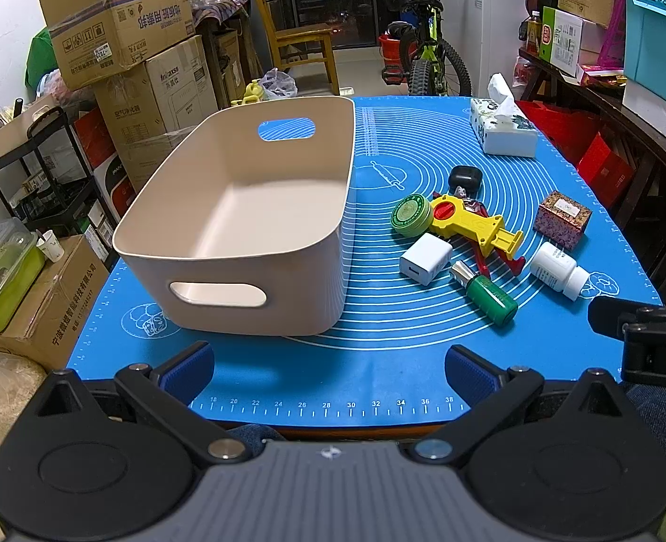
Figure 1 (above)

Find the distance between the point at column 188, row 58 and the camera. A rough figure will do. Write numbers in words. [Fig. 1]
Ninety-nine centimetres
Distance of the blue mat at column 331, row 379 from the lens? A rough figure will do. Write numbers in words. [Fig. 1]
Twenty-nine centimetres
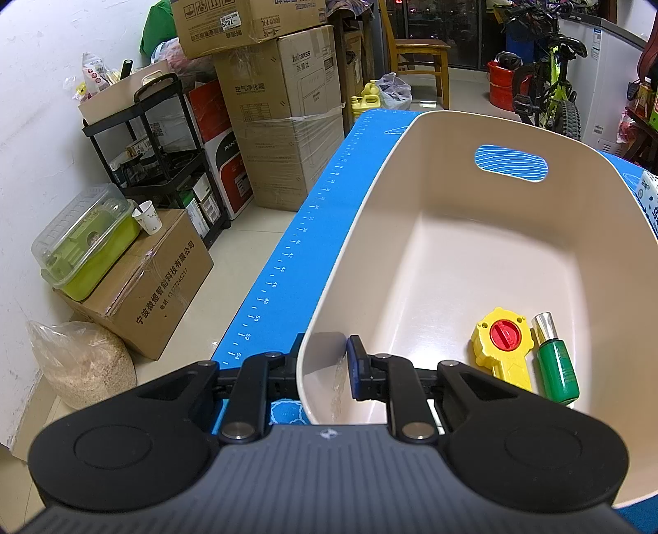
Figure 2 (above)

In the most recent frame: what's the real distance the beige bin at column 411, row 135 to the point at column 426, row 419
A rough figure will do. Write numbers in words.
Twenty-three centimetres
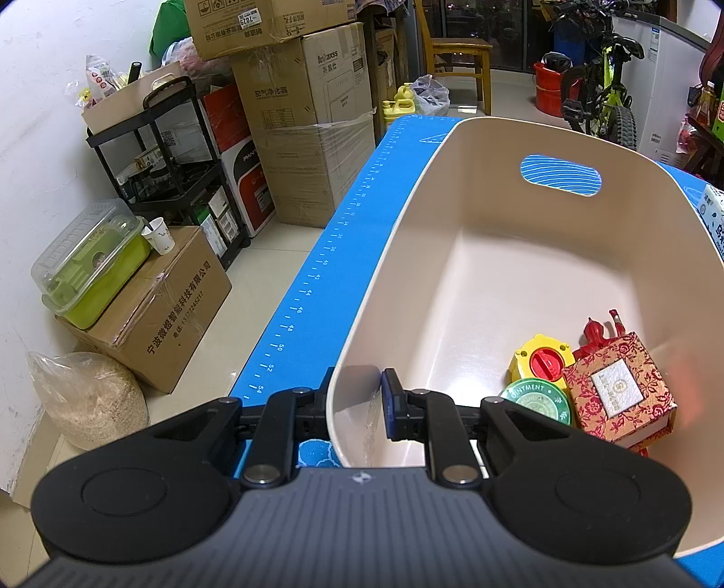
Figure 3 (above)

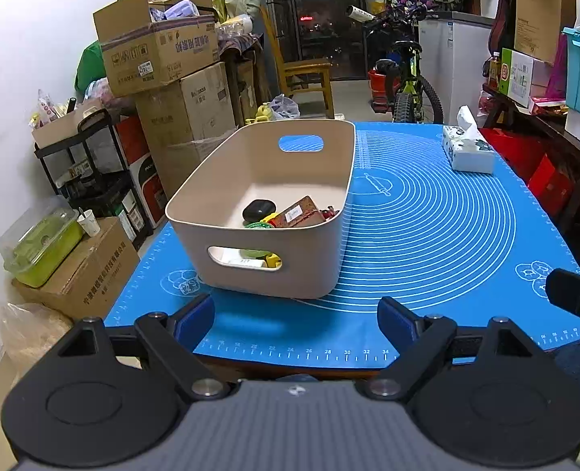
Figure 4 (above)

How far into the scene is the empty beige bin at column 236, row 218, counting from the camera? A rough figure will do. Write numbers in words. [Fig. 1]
Forty-five centimetres
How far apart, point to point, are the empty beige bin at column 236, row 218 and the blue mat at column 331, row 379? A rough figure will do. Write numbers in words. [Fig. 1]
Twenty-six centimetres
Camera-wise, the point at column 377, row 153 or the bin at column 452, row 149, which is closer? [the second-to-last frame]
The bin at column 452, row 149
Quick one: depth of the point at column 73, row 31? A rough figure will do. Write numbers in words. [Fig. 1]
Sixty centimetres
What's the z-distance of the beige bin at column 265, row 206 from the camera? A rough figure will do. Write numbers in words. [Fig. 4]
Forty-seven centimetres
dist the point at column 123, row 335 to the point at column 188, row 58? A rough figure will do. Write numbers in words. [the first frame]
One hundred seven centimetres
